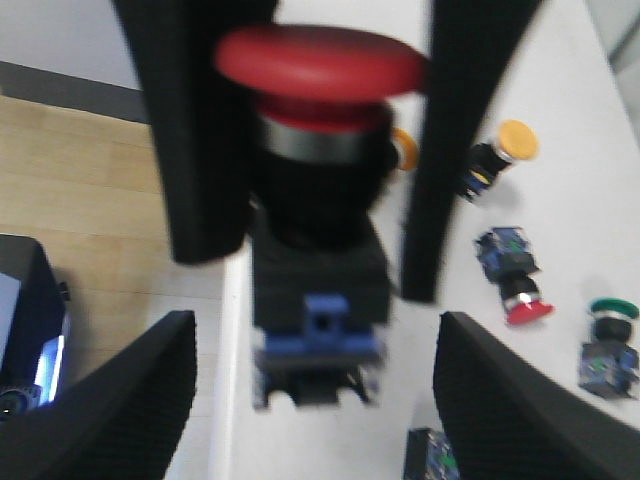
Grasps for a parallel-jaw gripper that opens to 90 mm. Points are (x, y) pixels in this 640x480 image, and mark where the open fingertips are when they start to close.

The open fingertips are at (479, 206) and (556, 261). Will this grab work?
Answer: No

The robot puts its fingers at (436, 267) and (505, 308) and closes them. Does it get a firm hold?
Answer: No

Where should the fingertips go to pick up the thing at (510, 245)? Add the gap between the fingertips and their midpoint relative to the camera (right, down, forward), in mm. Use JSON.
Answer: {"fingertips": [[469, 274], [547, 279]], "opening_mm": 82, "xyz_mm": [167, 42, 429]}

